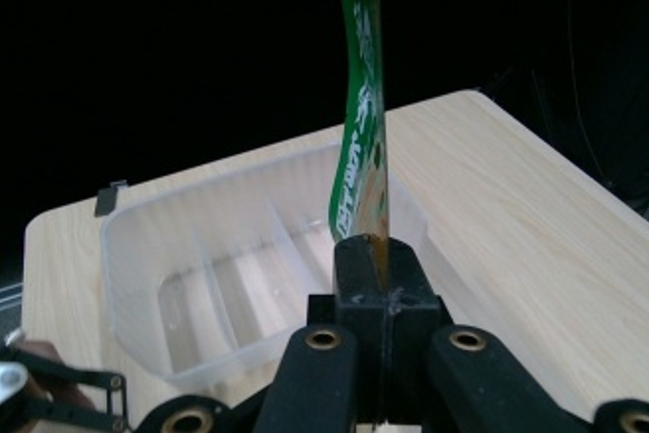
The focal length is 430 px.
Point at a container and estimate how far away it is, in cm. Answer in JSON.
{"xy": [216, 250], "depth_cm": 41.9}
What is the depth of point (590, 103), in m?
1.246
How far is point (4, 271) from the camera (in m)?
1.119
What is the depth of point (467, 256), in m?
0.422
